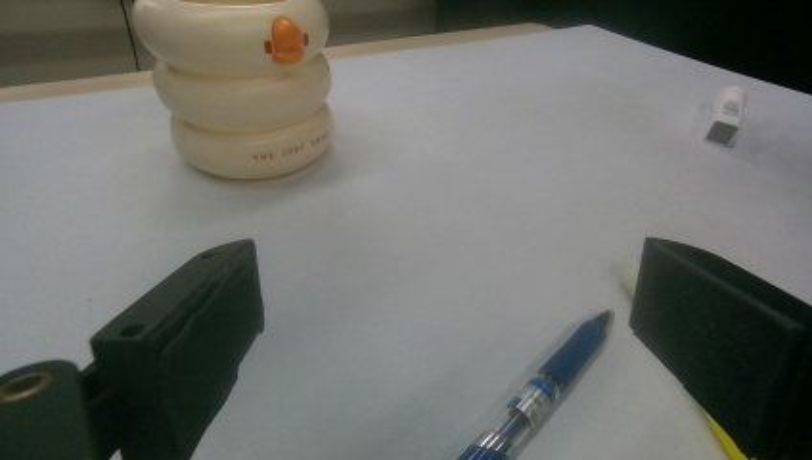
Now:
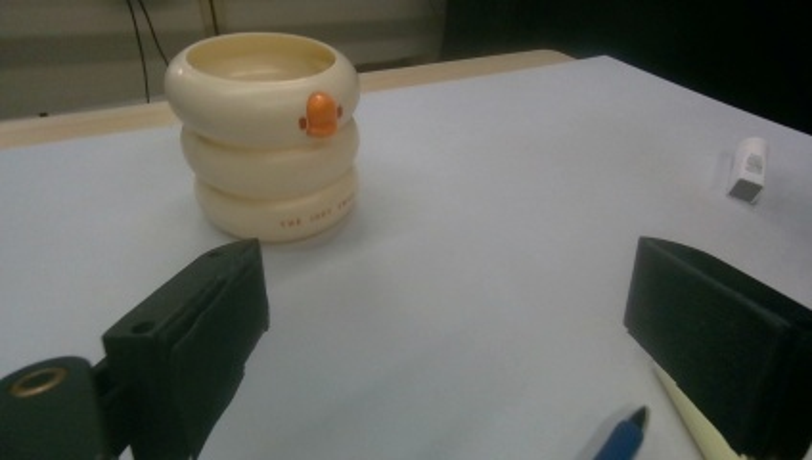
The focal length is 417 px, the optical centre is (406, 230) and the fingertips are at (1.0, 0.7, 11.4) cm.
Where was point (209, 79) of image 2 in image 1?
[175, 4]
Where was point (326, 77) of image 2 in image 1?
[292, 5]
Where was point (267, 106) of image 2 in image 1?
[233, 30]
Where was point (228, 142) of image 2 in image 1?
[198, 70]
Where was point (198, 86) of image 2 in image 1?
[164, 12]
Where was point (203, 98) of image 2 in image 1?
[171, 25]
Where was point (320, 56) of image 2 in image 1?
out of view
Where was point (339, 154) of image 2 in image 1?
[310, 88]
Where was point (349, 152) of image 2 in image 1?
[321, 90]
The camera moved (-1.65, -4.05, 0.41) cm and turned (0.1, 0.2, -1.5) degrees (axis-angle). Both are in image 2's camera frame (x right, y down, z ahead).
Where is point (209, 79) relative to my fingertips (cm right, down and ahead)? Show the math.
Same point in image 1: (175, 4)
Lens distortion: small
Corrected for the turn = (175, 4) rotated by (-0.1, -0.2, 1.5) degrees = (179, -1)
Disparity in y = -1 - 79 = -80 px
Pixels from centre = -1 - 230 = -231 px
Depth = (focal length · move down - pixels from centre · move ahead) / disparity = (417 · (-4.05) - (-231) · 0.41) / (-80) = (-1688.85 - (-94.71)) / (-80) = -1594.14 / (-80) = 19.9 cm
Right of the camera = (x - centre x) · depth / focal length = (209 - 406) · 19.9 / 417 = -9.4 cm
Down from the camera = (y - centre y) · depth / focal length = (79 - 230) · 19.9 / 417 = -7.2 cm
Offset = (right, down, depth) - fingertips = (-9.4, -7.2, 19.9) - (1.0, 0.7, 11.4) = (-10.4, -7.9, 8.5) cm
If I closed now, would that point be between the fingertips? no
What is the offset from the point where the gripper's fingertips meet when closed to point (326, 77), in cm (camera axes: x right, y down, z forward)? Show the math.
Same point in image 1: (292, 5)
Lens distortion: small
Corrected for the turn = (292, 5) rotated by (-0.1, -0.2, 1.5) degrees = (296, 3)
Disparity in y = 3 - 77 = -74 px
Pixels from centre = 3 - 230 = -227 px
Depth = (focal length · move down - pixels from centre · move ahead) / disparity = (417 · (-4.05) - (-227) · 0.41) / (-74) = (-1688.85 - (-93.07)) / (-74) = -1595.78 / (-74) = 21.6 cm
Right of the camera = (x - centre x) · depth / focal length = (326 - 406) · 21.6 / 417 = -4.1 cm
Down from the camera = (y - centre y) · depth / focal length = (77 - 230) · 21.6 / 417 = -7.9 cm
Offset = (right, down, depth) - fingertips = (-4.1, -7.9, 21.6) - (1.0, 0.7, 11.4) = (-5.1, -8.6, 10.2) cm
If I closed now, would that point be between the fingertips? no
